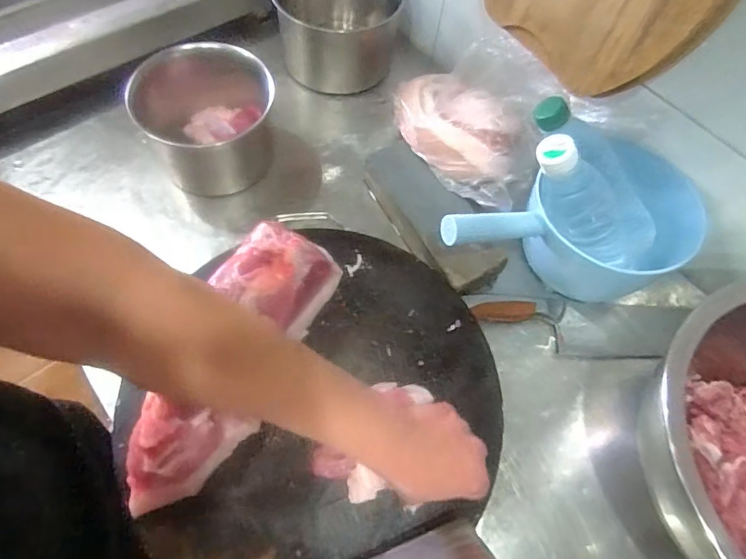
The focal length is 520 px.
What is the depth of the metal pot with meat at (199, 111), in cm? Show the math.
Opposite edges: (200, 41), (200, 198)
Real size ≈ 19.2 cm
Apparent size = 198 - 41 = 157 px
Distance from the camera = focal length * real size / apparent size = 520 * 19.2 / 157 = 63.6 cm
